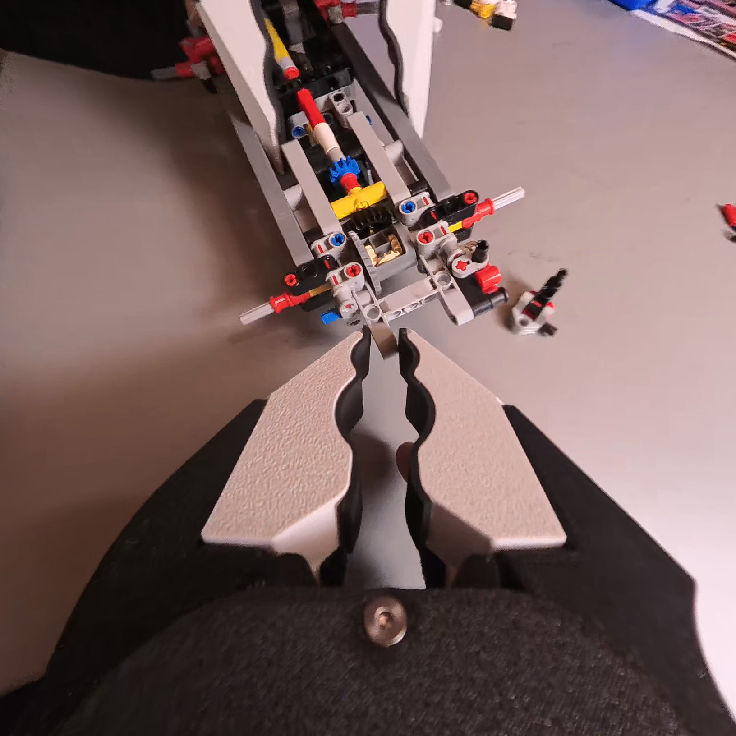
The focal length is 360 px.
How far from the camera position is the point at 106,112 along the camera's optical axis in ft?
0.784

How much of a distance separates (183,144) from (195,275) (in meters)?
0.099

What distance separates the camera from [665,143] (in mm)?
239

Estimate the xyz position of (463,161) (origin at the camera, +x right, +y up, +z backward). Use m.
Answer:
(0.062, 0.134, -0.229)

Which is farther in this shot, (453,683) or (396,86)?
(396,86)

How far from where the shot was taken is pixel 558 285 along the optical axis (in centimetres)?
17.4

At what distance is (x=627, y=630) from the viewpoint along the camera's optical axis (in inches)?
1.98

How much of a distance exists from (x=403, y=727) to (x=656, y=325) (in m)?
0.219

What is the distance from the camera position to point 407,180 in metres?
0.159

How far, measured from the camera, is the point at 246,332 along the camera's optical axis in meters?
0.183

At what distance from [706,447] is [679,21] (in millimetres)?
375

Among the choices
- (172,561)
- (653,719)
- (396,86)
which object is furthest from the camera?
(396,86)

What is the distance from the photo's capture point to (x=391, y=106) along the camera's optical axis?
0.165 meters

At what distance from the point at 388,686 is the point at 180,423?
14.9 centimetres

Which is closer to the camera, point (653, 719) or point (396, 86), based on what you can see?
point (653, 719)

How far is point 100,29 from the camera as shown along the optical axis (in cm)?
24.0

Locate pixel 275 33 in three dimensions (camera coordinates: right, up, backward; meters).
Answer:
(-0.046, 0.167, -0.182)

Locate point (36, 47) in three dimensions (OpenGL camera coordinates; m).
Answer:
(-0.218, 0.212, -0.250)

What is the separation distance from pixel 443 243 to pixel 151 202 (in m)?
0.173

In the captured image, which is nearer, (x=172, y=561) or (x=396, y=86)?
(x=172, y=561)

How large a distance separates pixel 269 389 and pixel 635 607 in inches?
5.87

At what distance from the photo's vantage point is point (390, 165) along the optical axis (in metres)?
0.154

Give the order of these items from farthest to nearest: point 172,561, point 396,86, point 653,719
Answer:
point 396,86 > point 172,561 > point 653,719
